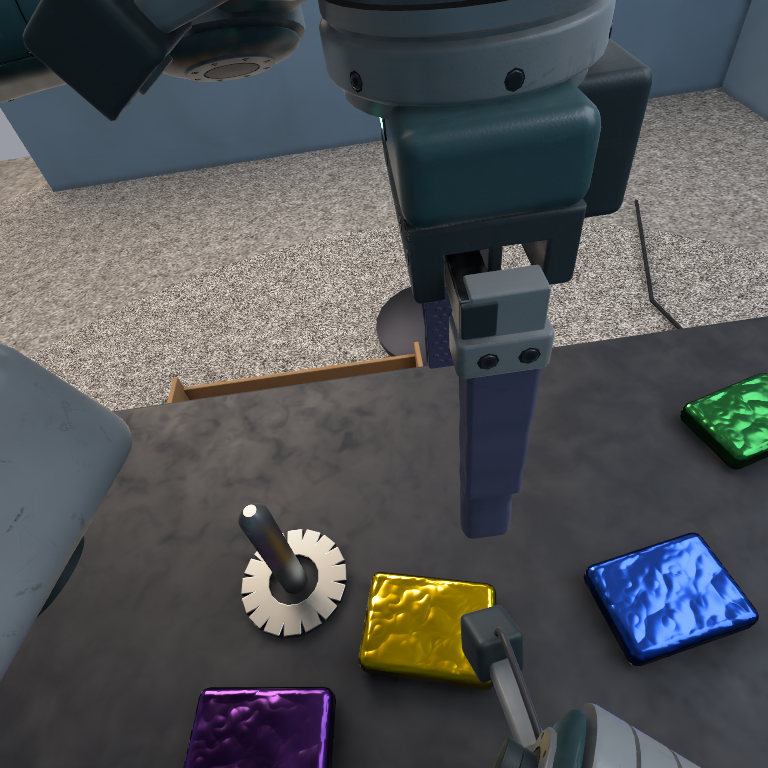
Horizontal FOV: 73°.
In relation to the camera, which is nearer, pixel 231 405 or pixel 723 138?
pixel 231 405

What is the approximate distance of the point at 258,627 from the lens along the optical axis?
45.7 centimetres

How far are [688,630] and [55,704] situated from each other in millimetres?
526

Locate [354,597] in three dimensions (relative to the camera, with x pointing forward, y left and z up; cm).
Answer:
(47.1, 2.7, -19.6)

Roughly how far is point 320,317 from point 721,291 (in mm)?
1366

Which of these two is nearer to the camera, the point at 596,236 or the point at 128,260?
the point at 596,236

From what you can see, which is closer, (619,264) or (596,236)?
(619,264)

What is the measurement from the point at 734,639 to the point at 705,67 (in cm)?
322.7

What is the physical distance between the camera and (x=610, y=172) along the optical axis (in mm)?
129

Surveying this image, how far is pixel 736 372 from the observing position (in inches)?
23.26

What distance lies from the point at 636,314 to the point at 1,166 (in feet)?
12.09

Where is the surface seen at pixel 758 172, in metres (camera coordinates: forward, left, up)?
(2.163, -1.577, 0.891)

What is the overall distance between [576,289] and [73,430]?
5.951ft

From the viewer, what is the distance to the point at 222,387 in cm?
148.1

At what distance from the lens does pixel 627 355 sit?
627 mm

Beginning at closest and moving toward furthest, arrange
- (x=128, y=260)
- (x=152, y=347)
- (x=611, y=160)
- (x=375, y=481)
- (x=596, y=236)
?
(x=611, y=160) → (x=375, y=481) → (x=152, y=347) → (x=596, y=236) → (x=128, y=260)

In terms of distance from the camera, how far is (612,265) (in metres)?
1.87

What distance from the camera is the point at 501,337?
114 millimetres

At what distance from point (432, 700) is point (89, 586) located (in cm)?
34.8

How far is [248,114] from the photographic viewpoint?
8.643 feet

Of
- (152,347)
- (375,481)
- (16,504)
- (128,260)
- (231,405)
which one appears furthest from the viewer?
(128,260)

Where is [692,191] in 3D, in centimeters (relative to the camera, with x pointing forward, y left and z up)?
(212.5, -127.6, 79.6)

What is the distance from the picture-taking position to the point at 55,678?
0.45 meters
